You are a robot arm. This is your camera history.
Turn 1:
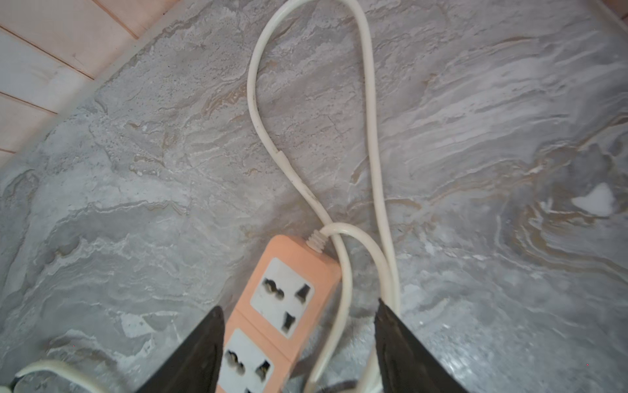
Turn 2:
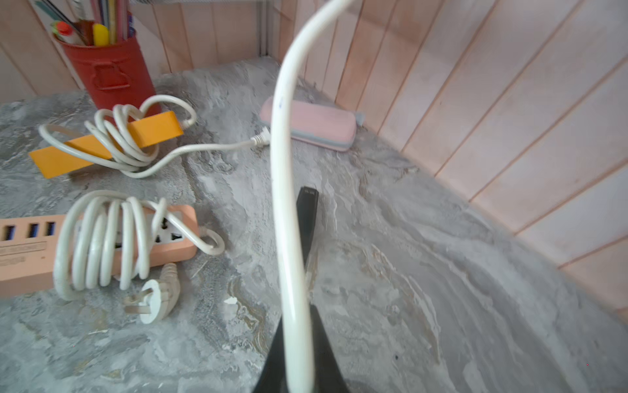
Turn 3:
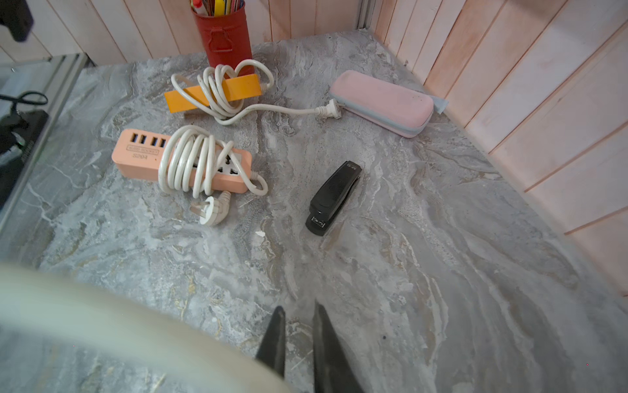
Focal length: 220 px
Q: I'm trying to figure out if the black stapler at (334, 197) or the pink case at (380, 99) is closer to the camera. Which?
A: the black stapler
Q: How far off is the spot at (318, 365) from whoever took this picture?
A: Depth: 0.077 meters.
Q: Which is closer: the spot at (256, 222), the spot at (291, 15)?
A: The spot at (256, 222) is nearer.
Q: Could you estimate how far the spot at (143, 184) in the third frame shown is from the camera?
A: Somewhere near 0.330 meters.
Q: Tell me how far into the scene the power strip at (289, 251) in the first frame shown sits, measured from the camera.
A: Estimated at 0.144 meters.
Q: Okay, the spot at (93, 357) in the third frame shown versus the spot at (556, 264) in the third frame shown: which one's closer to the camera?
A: Looks like the spot at (93, 357) in the third frame shown.
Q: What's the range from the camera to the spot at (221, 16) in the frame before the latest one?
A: Somewhere near 0.537 meters.
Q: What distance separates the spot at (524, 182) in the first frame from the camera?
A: Approximately 0.146 meters.
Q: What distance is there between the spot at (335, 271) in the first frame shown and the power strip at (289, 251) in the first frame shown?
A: Roughly 0.032 meters.
